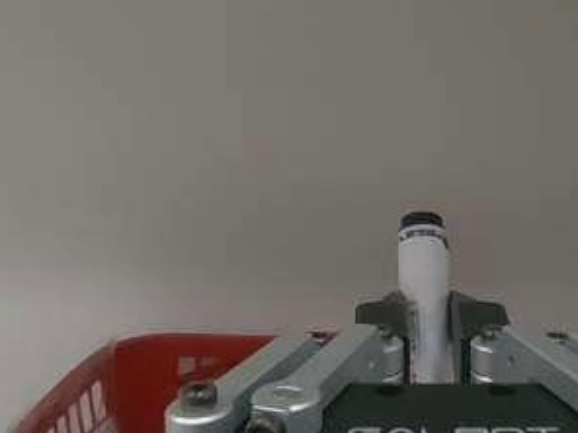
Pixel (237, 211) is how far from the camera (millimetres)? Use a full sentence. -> Along the camera's viewing axis, pixel (237, 211) is 388 millimetres out.
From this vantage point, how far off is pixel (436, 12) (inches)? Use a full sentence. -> Pixel (436, 12) is at a depth of 14.1 inches.
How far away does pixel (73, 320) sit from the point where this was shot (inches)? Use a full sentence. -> From the viewpoint of this photo, pixel (73, 320) is 16.0 inches away.
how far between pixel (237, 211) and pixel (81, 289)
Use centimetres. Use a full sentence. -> The vector from pixel (237, 211) to pixel (81, 289) has a length of 8.8 centimetres.
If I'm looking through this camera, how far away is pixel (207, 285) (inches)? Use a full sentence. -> Looking through the camera, pixel (207, 285) is about 15.6 inches away.
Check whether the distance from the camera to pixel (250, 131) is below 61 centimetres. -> yes
